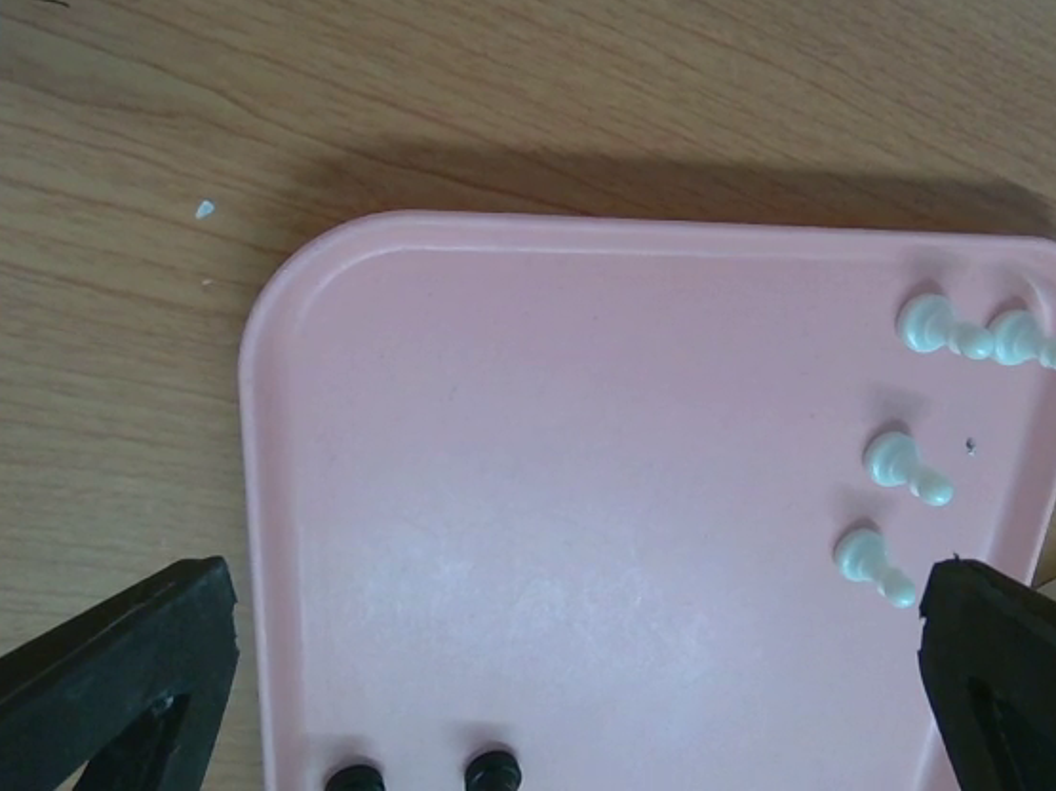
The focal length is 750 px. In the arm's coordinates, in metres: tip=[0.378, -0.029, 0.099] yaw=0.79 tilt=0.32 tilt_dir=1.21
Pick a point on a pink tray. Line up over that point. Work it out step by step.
Pink tray: at (556, 482)
Spot straight below the gripper: (473, 385)
Gap right in the picture ~ 0.019 m
Gap up in the picture ~ -0.028 m
Picture right, in the arm's axes = (cos(yaw), sin(yaw)) = (cos(0.79), sin(0.79)) = (0.704, 0.710)
Picture up, in the arm's axes = (-sin(yaw), cos(yaw)) = (-0.710, 0.704)
Move = gap right * picture right + gap up * picture up = 0.019 * (0.704, 0.710) + (-0.028) * (-0.710, 0.704) = (0.033, -0.006) m
New position = tip + move = (0.378, -0.029) + (0.033, -0.006) = (0.411, -0.035) m
Length of the move = sqrt(0.033**2 + (-0.006)**2) = 0.034 m
Lined up to begin with (within 0.02 m)? 0.034 >= 0.02, so no
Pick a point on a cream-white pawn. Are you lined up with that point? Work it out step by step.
Cream-white pawn: at (929, 326)
Spot straight below the gripper: (473, 385)
Gap right in the picture ~ 0.118 m
Gap up in the picture ~ 0.006 m
Picture right, in the arm's axes = (cos(yaw), sin(yaw)) = (cos(0.79), sin(0.79)) = (0.704, 0.710)
Picture up, in the arm's axes = (-sin(yaw), cos(yaw)) = (-0.710, 0.704)
Move = gap right * picture right + gap up * picture up = 0.118 * (0.704, 0.710) + 0.006 * (-0.710, 0.704) = (0.079, 0.088) m
New position = tip + move = (0.378, -0.029) + (0.079, 0.088) = (0.457, 0.059) m
Length of the move = sqrt(0.079**2 + 0.088**2) = 0.118 m
Lined up (within 0.02 m)? 0.118 >= 0.02, so no
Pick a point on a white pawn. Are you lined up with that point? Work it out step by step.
White pawn: at (860, 558)
Spot straight below the gripper: (473, 385)
Gap right in the picture ~ 0.108 m
Gap up in the picture ~ -0.063 m
Picture right, in the arm's axes = (cos(yaw), sin(yaw)) = (cos(0.79), sin(0.79)) = (0.704, 0.710)
Picture up, in the arm's axes = (-sin(yaw), cos(yaw)) = (-0.710, 0.704)
Move = gap right * picture right + gap up * picture up = 0.108 * (0.704, 0.710) + (-0.063) * (-0.710, 0.704) = (0.121, 0.032) m
New position = tip + move = (0.378, -0.029) + (0.121, 0.032) = (0.499, 0.003) m
Length of the move = sqrt(0.121**2 + 0.032**2) = 0.125 m
Lined up (within 0.02 m)? 0.125 >= 0.02, so no
